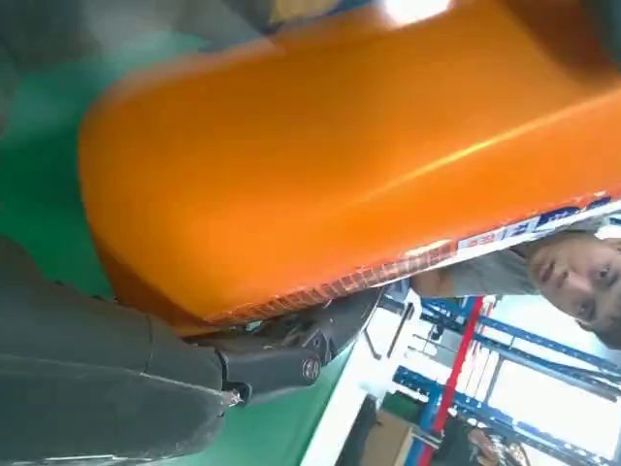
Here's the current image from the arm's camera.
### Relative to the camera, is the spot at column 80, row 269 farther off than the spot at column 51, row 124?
yes

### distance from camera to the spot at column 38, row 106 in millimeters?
206 mm

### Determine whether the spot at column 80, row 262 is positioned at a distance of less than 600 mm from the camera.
yes

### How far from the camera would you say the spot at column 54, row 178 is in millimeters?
224 mm

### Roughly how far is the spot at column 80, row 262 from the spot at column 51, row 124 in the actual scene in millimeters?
85 mm

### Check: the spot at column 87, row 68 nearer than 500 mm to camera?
yes

